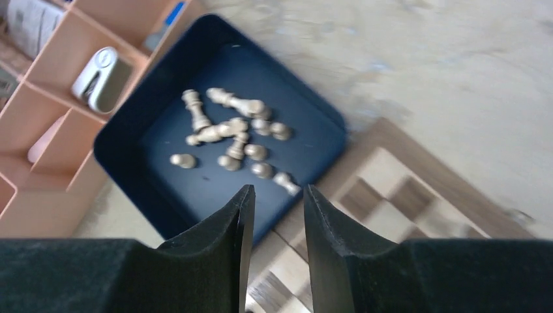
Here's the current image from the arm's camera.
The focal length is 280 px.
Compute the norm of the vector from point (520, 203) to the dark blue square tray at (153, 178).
364 mm
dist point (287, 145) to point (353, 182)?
roughly 78 mm
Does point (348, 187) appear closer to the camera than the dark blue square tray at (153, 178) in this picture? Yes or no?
Yes
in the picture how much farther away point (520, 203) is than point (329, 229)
163 mm behind.
